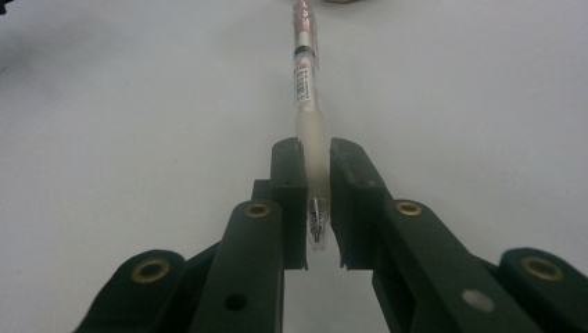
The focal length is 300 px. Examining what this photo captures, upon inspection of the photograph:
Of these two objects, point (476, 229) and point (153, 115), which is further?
point (153, 115)

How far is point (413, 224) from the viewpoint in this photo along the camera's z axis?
2.69 inches

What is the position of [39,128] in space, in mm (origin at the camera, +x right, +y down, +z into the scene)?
(-180, -27, 212)

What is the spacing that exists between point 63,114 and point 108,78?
44mm

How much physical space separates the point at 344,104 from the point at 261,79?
6.4 cm

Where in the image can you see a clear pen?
(305,83)

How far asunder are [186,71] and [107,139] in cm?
7.7

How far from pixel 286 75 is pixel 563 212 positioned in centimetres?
17.1

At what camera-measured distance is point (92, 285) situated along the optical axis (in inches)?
5.48

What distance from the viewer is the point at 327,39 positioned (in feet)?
0.77

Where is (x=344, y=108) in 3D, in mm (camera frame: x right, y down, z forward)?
(32, -36, 187)

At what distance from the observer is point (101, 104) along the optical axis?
0.22 m

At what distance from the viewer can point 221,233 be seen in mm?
147

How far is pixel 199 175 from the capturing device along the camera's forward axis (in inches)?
6.70

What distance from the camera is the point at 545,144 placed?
0.15 meters

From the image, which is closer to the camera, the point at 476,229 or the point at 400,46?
the point at 476,229

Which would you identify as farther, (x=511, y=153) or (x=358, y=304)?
(x=511, y=153)

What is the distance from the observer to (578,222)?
0.428 ft
